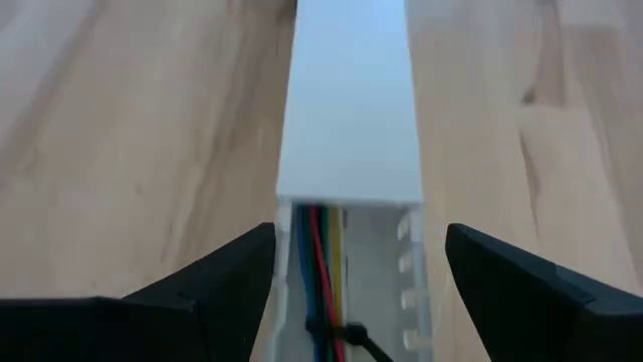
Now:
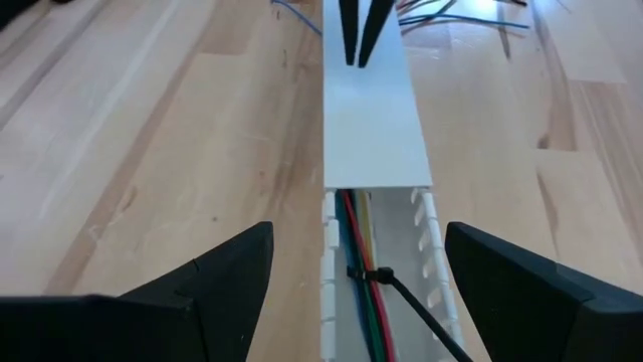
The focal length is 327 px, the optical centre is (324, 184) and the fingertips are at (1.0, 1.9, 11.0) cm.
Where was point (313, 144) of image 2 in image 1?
[263, 97]
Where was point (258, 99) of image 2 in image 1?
[197, 39]
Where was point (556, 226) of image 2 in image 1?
[537, 198]
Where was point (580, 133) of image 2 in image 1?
[570, 85]
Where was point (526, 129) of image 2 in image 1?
[512, 81]
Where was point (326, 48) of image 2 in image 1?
out of view
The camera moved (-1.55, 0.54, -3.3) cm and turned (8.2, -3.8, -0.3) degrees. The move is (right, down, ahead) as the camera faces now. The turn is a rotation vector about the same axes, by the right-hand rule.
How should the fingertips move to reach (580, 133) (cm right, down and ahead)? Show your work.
In image 1: (570, 85)
Lens distortion: small
Corrected for the turn = (570, 85) rotated by (-8.2, 3.8, 0.3) degrees = (597, 132)
Parallax in x = 597 - 580 = 17 px
Pixels from centre = 597 - 324 = 273 px
Depth = (focal length · move right - pixels from centre · move ahead) / parallax = (327 · (-1.55) - 273 · (-3.3)) / 17 = (-506.85 - (-900.9)) / 17 = 394.05 / 17 = 23.2 cm
Right of the camera ≈ 18.4 cm
Down from the camera ≈ -3.7 cm
From the fingertips = (right, down, depth) - fingertips = (18.4, -3.7, 23.2) - (1.0, 1.9, 11.0) = (17.4, -5.6, 12.2) cm
Would closing now pinch that exact spot? no
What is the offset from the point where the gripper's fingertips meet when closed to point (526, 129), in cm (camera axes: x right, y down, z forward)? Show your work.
In image 1: (512, 81)
Lens distortion: small
Corrected for the turn = (512, 81) rotated by (-8.2, 3.8, 0.3) degrees = (535, 128)
Parallax in x = 535 - 526 = 9 px, too small to triangulate
Estimated depth ≈ 23.0 cm
Right of the camera ≈ 14.4 cm
Down from the camera ≈ -3.9 cm
From the fingertips = (right, down, depth) - fingertips = (14.4, -3.9, 23.0) - (1.0, 1.9, 11.0) = (13.4, -5.8, 12.0) cm
Would closing now pinch that exact spot? no
